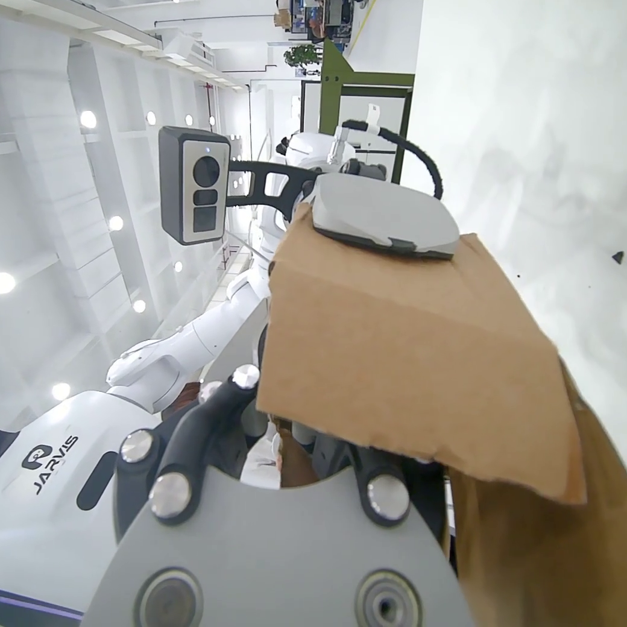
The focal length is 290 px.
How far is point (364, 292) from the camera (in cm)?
7.4
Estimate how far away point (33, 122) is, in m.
2.920
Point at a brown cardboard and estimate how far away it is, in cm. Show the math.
Location: (415, 358)
Edge pixels: (271, 301), (563, 381)
Size in the image = sqrt((563 - 271)**2 + (381 - 301)**2) = 303 px
Physical size ~ 7.4 cm
Depth = focal length * physical size / size in the image = 290 * 7.4 / 303 = 7.1 cm
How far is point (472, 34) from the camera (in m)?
0.297
